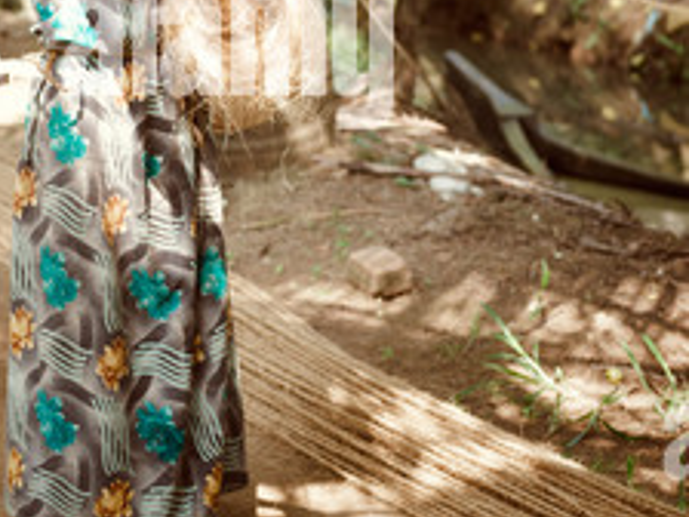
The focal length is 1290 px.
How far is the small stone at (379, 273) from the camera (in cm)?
368.0
